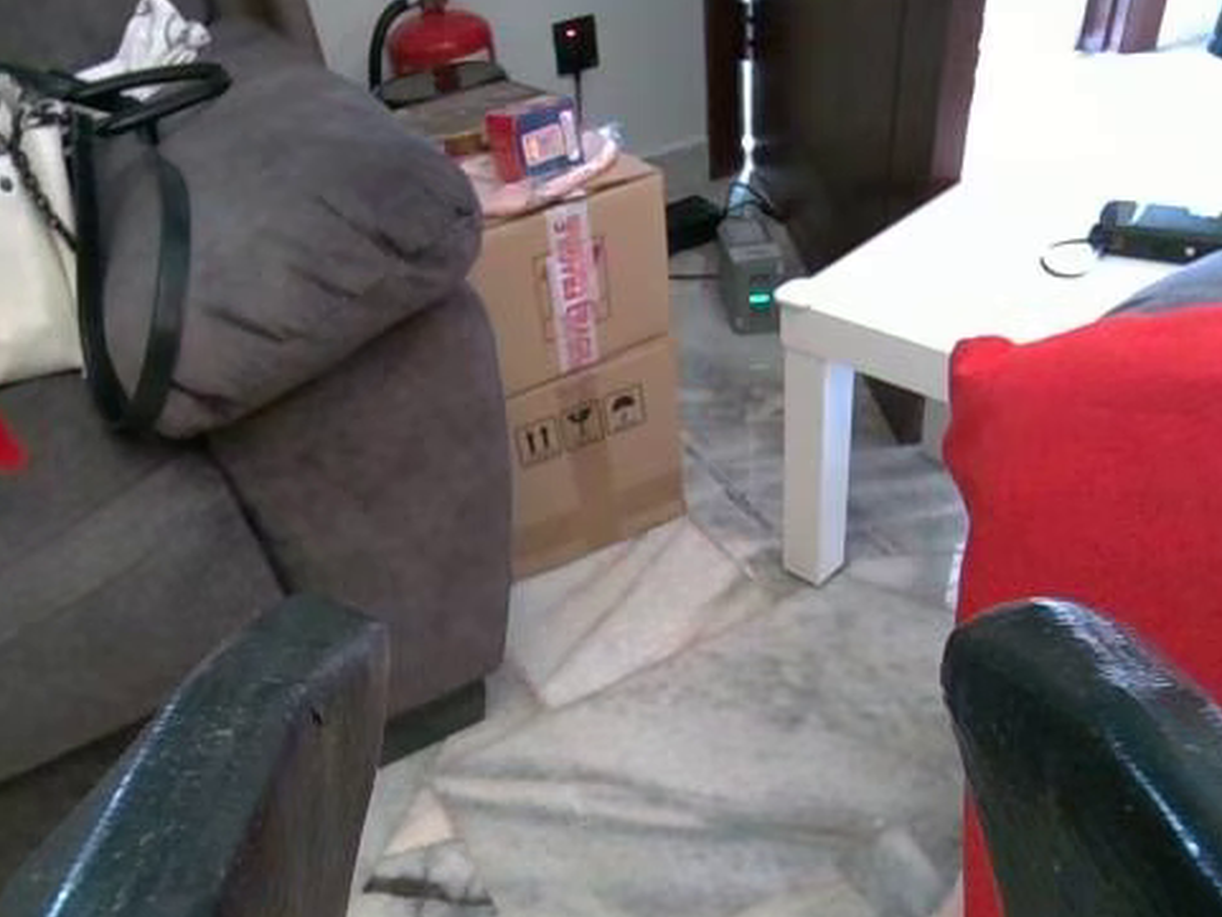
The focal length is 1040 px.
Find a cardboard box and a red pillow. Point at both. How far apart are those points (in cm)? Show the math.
Cardboard box: pixel (567, 278), depth ≈ 98.1 cm
Red pillow: pixel (1182, 473), depth ≈ 28.1 cm
Difference in the image plane ≈ 31.8 cm
Depth difference = 98.1 - 28.1 = 70.0 cm
Total distance = sqrt(difference in the image plane^2 + depth difference^2) = sqrt(31.8^2 + 70.0^2) = 76.9 cm
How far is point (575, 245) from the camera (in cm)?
96.7
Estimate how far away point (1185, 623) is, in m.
0.269
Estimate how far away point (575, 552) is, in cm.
116.0
